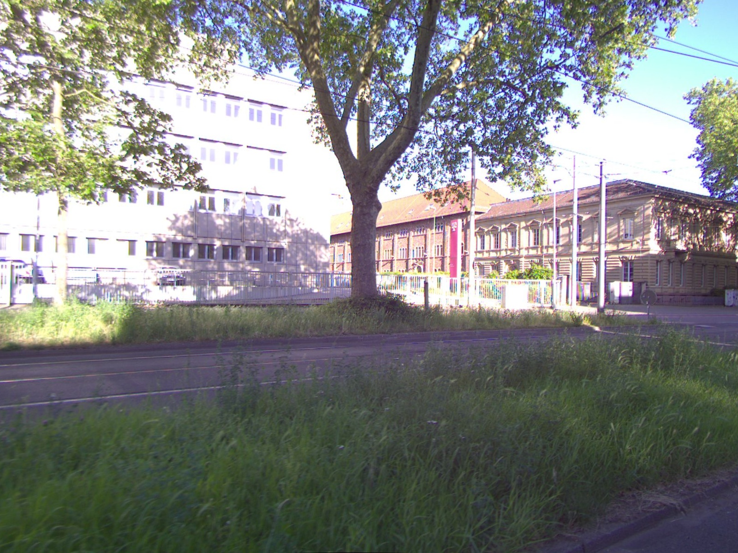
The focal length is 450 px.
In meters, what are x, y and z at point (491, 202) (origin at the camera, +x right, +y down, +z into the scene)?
(17.81, -10.45, 67.05)

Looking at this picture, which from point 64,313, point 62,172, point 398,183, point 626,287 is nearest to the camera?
point 64,313

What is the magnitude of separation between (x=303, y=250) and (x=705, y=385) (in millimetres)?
45638

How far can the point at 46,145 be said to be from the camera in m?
10.7

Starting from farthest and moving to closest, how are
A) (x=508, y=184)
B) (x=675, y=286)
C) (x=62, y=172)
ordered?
1. (x=675, y=286)
2. (x=508, y=184)
3. (x=62, y=172)

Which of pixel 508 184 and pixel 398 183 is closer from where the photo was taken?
pixel 508 184

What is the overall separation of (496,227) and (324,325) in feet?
171

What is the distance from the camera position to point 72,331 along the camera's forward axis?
9.28 meters

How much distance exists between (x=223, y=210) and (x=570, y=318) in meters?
36.6

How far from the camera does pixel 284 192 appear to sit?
48.3 meters

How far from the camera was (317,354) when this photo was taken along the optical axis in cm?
900

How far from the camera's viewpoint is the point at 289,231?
48.6 meters

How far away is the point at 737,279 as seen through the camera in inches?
2158

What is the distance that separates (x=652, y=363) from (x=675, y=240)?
157 ft

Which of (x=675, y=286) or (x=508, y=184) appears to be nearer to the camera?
(x=508, y=184)

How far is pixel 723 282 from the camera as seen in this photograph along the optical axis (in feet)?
157

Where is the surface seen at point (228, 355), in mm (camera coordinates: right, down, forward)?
(-2741, 1471, 8699)

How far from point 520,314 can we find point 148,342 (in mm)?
12118

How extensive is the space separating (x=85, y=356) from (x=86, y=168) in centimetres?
544

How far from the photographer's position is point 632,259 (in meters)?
45.3

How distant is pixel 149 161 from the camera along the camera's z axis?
46.6 feet

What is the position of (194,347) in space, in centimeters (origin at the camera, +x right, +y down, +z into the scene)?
(-370, 145, 949)

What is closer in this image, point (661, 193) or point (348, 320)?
point (348, 320)
